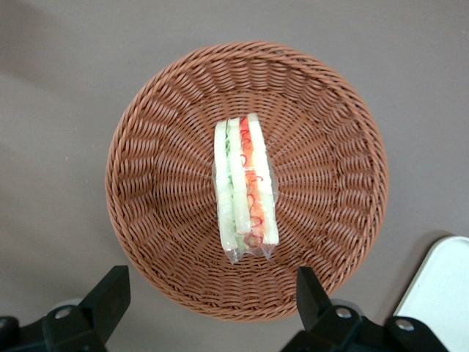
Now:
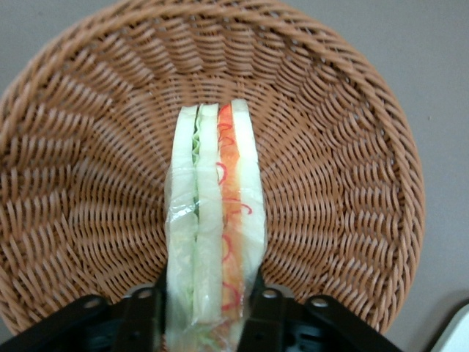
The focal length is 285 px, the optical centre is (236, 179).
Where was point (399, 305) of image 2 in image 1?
[376, 233]
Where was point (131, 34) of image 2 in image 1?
[192, 72]
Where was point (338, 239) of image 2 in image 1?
[335, 196]
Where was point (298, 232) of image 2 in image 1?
[306, 192]
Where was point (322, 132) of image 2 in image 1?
[318, 122]
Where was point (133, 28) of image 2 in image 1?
[193, 69]
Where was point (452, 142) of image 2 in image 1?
[415, 122]
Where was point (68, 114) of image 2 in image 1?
[153, 124]
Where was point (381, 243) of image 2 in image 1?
[362, 192]
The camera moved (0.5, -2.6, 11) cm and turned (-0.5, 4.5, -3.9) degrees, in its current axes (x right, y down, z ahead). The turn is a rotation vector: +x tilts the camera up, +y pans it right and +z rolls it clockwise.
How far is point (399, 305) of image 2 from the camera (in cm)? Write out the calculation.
Match in image 1: (376, 233)
Lens distortion: small
Without the rotation = (376, 233) rotated by (0.5, -4.5, 3.9) degrees = (345, 237)
Disparity in y = 237 − 305 = -68 px
Pixels from centre = 237 − 179 = 58 px
Depth = (focal length × move down − pixels from centre × move ahead) ÷ disparity = (285 × (-2.6) − 58 × 11) ÷ (-68) = (-741 − 638) ÷ (-68) = -1379 ÷ (-68) = 20.3 cm
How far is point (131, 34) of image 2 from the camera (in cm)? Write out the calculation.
Match in image 1: (192, 72)
Lens distortion: small
Without the rotation = (192, 72) rotated by (0.5, -4.5, 3.9) degrees = (176, 64)
Disparity in x = 176 − 131 = 45 px
Pixels from centre = 176 − 236 = -60 px
Depth = (focal length × move right − pixels from centre × move ahead) ÷ disparity = (285 × 0.5 − (-60) × 11) ÷ 45 = (142.5 − (-660)) ÷ 45 = 802.5 ÷ 45 = 17.8 cm
